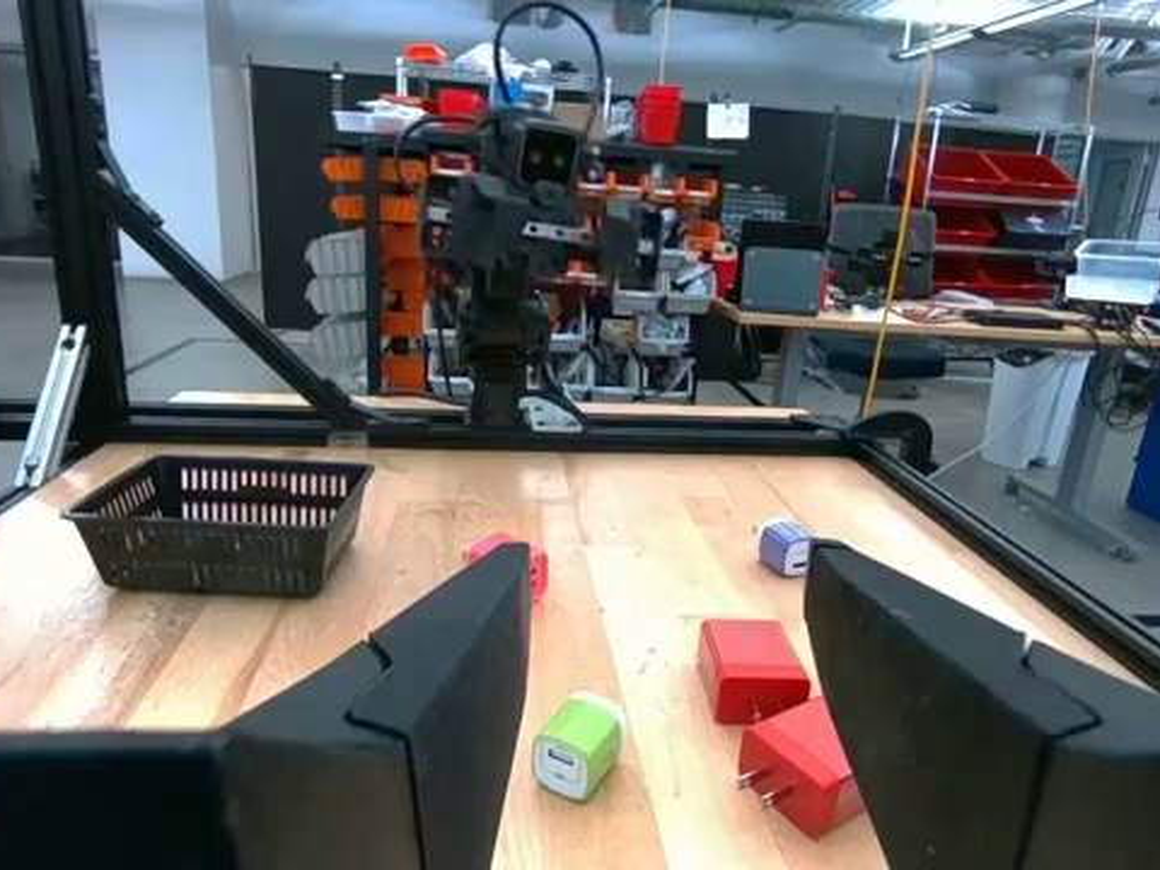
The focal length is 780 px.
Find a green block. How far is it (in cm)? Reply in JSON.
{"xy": [576, 743], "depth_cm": 32.6}
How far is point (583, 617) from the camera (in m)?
0.473
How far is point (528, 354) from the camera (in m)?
0.750
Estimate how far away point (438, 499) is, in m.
0.629
